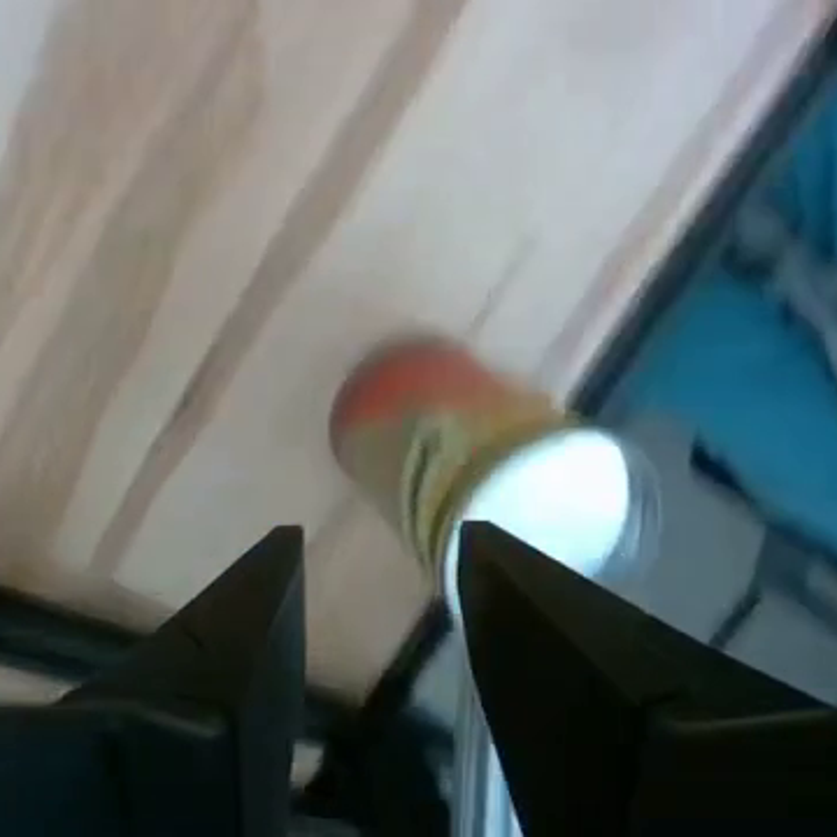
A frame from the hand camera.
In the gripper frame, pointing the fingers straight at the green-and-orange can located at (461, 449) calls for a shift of 3.1 cm to the right and 2.2 cm down.
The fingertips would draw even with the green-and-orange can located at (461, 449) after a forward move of 9.9 cm.
